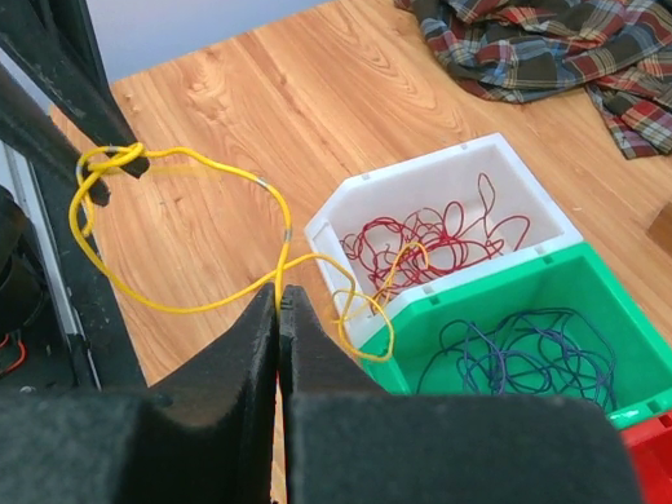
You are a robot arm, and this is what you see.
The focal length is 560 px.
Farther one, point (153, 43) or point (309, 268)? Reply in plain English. My answer is point (153, 43).
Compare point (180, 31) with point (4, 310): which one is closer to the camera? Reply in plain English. Point (4, 310).
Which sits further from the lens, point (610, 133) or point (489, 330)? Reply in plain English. Point (610, 133) is deeper.
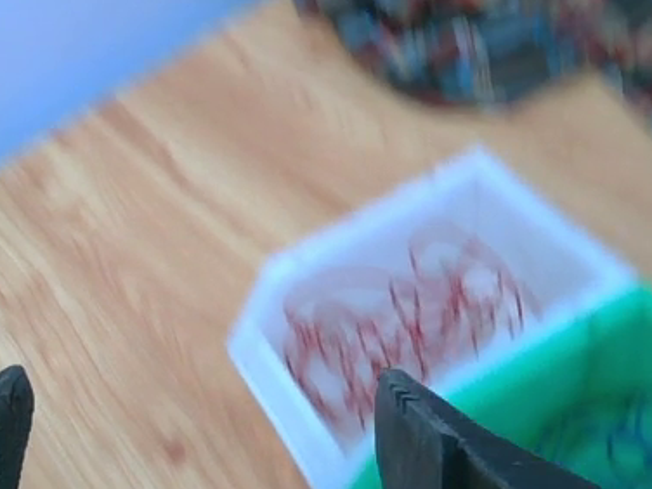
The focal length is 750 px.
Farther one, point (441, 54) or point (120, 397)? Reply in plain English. My answer is point (441, 54).
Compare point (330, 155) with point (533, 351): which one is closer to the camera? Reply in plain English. Point (533, 351).
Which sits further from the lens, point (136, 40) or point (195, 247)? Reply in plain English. Point (136, 40) is deeper.
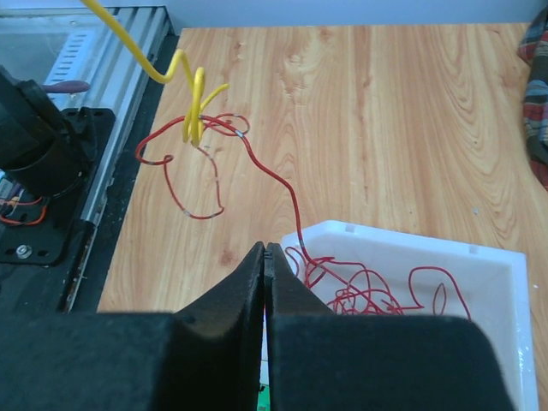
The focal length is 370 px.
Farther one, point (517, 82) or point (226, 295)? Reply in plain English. My answer is point (517, 82).
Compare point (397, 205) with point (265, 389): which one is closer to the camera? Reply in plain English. Point (265, 389).
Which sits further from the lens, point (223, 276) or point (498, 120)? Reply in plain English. Point (498, 120) is deeper.
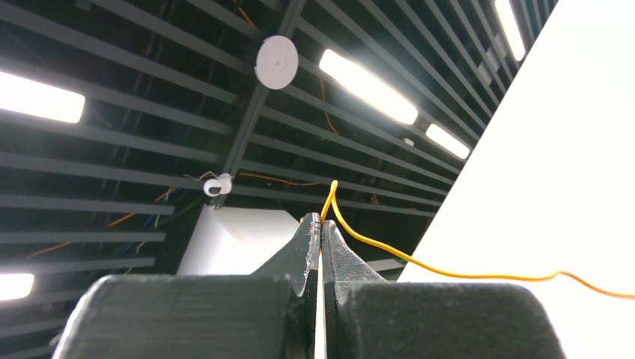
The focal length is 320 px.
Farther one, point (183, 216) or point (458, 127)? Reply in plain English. My answer is point (458, 127).
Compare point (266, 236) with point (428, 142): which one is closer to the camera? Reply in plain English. Point (266, 236).
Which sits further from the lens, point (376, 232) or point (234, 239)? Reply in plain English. Point (376, 232) is deeper.
